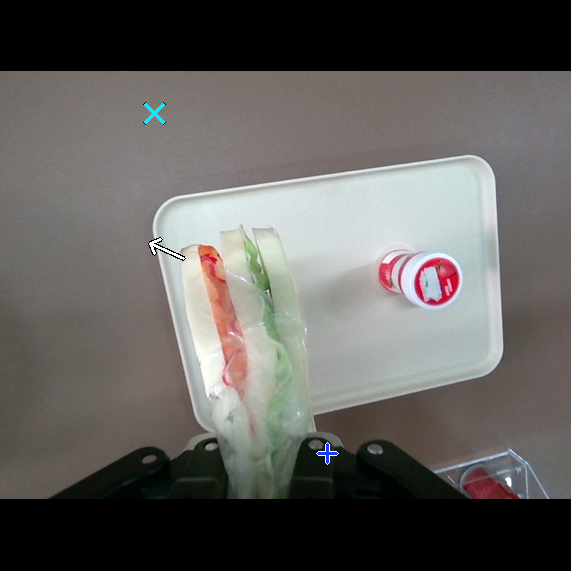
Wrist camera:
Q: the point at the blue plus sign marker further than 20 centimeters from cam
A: No.
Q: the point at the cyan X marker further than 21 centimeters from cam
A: Yes.
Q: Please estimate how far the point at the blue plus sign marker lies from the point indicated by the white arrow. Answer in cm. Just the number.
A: 31.0
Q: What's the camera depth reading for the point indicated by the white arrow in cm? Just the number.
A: 35.9
